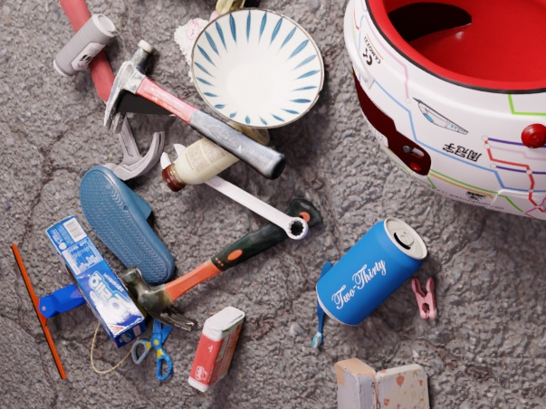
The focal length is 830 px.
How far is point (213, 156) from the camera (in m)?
1.15
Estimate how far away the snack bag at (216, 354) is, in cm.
124.7
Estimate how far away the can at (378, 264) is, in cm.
109.2
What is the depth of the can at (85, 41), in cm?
125.8
